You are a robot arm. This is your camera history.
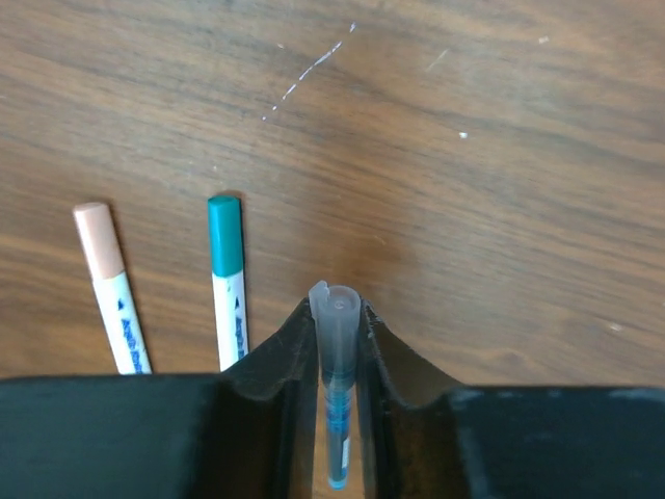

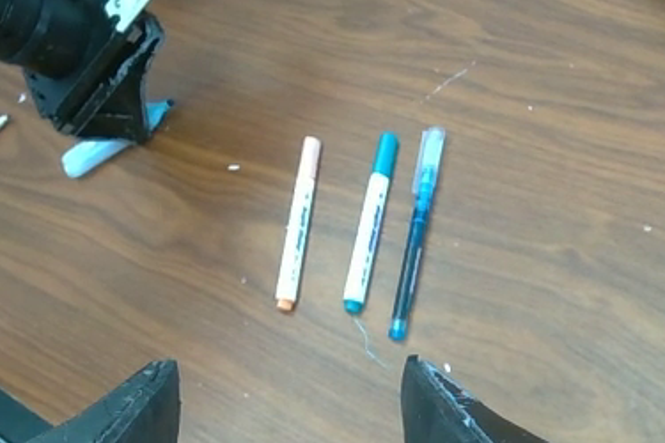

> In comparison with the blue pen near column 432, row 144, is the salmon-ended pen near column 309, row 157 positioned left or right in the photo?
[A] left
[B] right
A
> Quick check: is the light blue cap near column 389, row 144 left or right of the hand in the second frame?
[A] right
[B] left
A
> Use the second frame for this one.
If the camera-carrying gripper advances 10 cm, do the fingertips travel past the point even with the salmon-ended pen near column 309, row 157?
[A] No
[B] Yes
A
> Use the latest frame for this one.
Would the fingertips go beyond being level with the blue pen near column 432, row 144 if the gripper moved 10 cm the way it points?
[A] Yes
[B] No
B
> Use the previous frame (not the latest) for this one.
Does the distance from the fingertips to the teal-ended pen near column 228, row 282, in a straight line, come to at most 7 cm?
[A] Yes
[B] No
A
